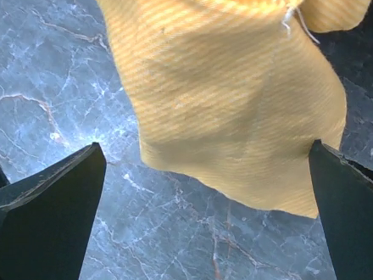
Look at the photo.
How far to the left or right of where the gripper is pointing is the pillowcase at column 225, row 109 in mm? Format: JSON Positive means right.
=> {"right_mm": 7}
